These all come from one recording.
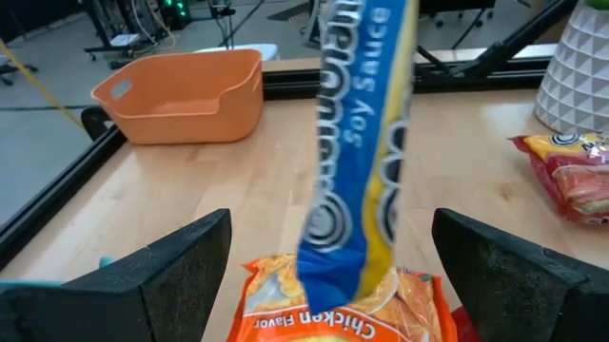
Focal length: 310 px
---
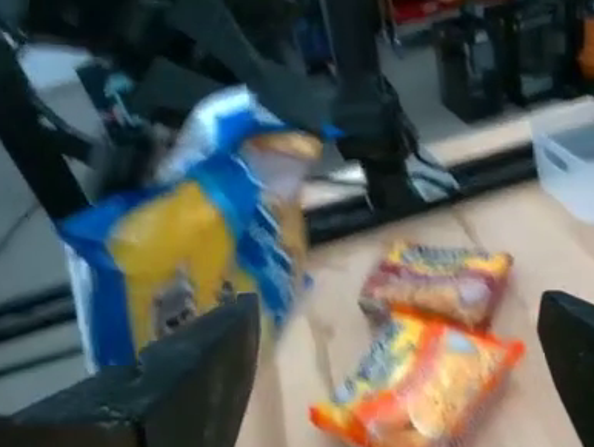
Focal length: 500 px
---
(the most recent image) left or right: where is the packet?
right
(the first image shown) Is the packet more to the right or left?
right
